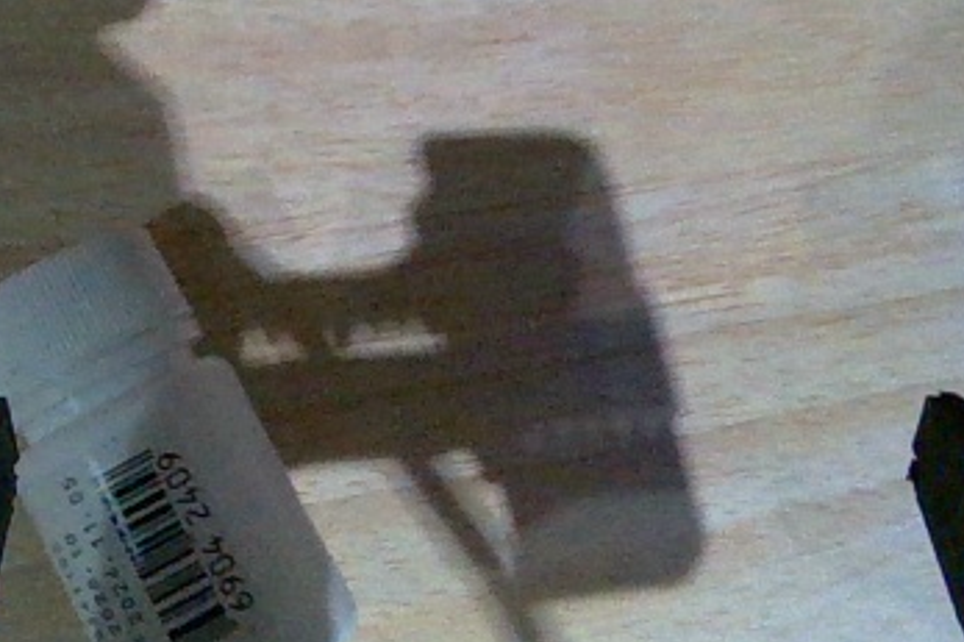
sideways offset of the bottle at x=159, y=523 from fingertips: 3.0 centimeters left
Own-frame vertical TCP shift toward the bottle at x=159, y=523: Down
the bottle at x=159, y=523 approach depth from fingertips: 0.8 centimeters
